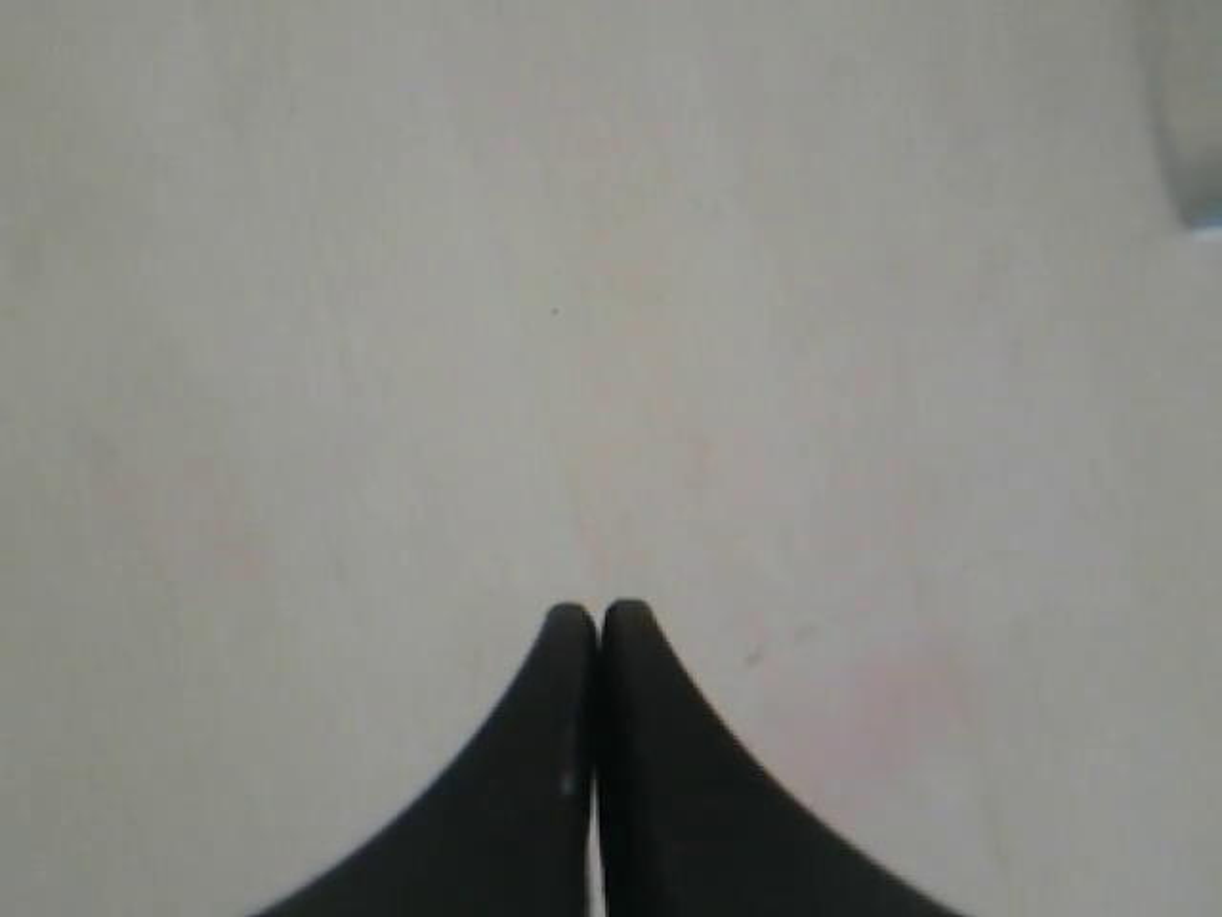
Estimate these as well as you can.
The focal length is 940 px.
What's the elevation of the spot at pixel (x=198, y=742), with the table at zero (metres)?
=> 0.000
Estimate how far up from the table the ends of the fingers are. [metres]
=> 0.141
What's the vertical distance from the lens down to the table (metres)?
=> 0.257
